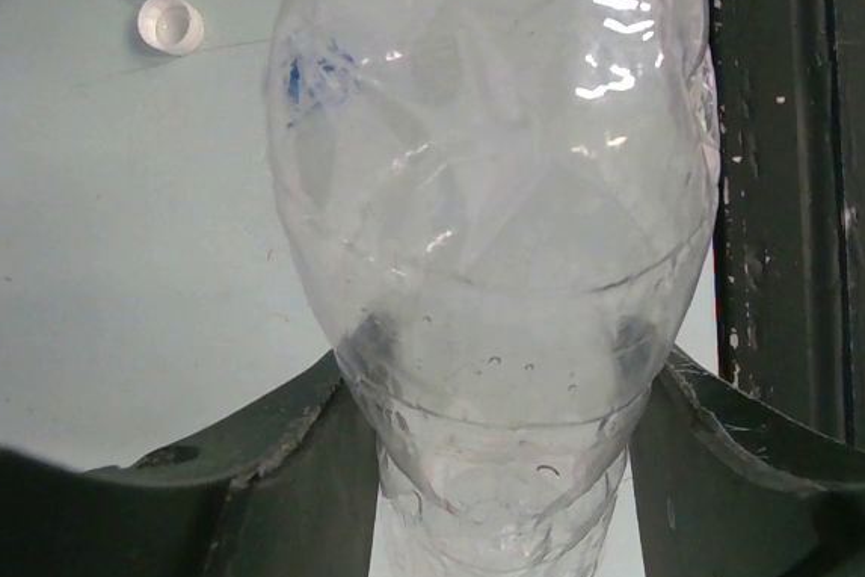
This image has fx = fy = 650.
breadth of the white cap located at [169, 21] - 0.037 m
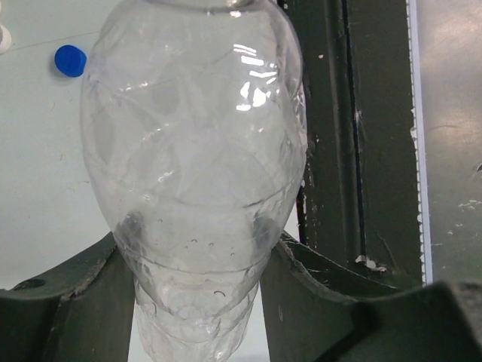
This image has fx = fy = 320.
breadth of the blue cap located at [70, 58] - 0.030 m
